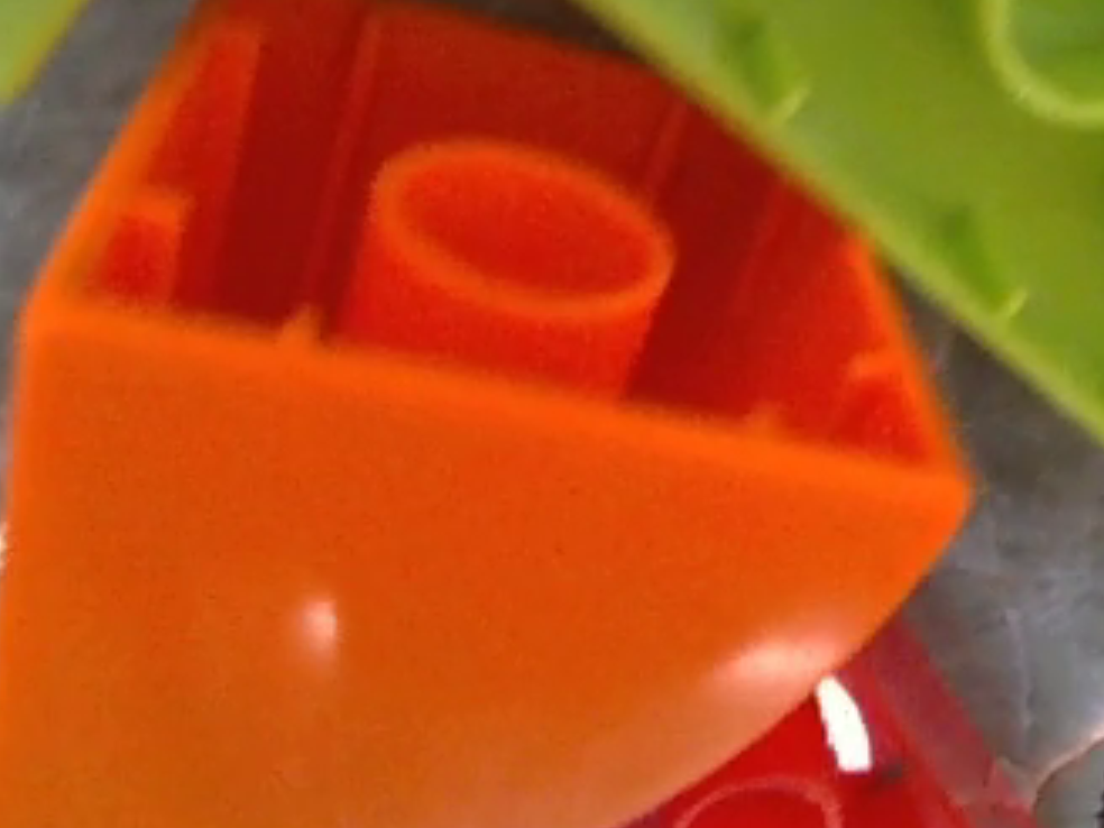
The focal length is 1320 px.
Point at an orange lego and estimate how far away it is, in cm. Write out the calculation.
Position in the image: (479, 442)
Opposite edges: (13, 410), (968, 499)
Apparent size = sqrt((968 - 13)^2 + (499 - 410)^2) = 959 px
Actual size ≈ 3.1 cm
Depth = focal length * actual size / apparent size = 1320 * 3.1 / 959 = 4.3 cm
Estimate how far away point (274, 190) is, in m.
0.063
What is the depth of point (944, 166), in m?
0.065
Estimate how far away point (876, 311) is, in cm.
5.5
